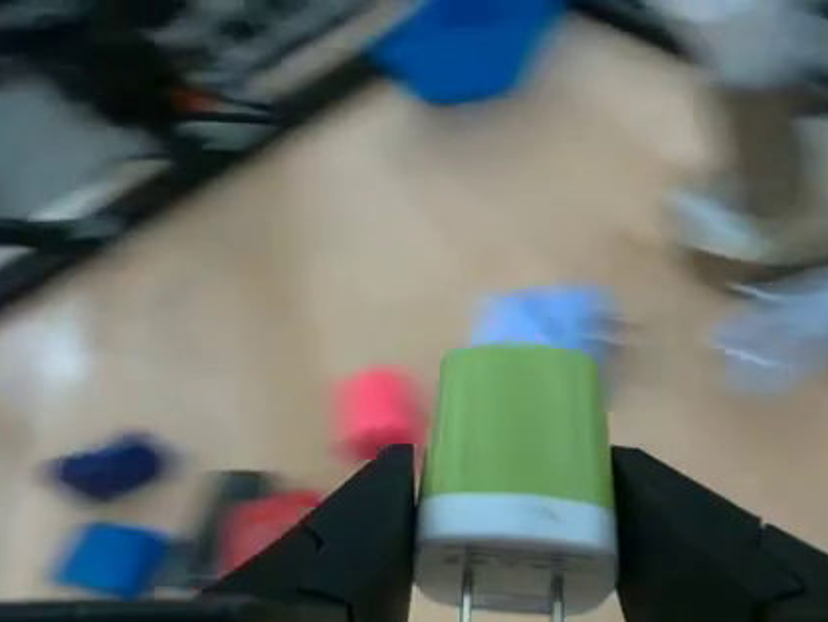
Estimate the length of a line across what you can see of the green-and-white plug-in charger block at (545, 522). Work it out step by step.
Physical span ≈ 2.5 cm
Edge pixels: (420, 517), (614, 525)
Span in pixels = √((614 - 420)² + (525 - 517)²) = 194 px
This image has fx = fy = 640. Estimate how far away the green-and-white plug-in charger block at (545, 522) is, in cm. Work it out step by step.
Distance from the camera = focal length × physical span / span in pixels = 640 × 2.5 / 194 = 8.2 cm
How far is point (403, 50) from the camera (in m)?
0.484
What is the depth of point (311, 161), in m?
0.556
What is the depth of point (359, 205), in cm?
47.8
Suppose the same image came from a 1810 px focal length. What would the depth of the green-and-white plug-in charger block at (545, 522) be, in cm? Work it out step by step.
Distance from the camera = focal length × physical span / span in pixels = 1810 × 2.5 / 194 = 23.3 cm
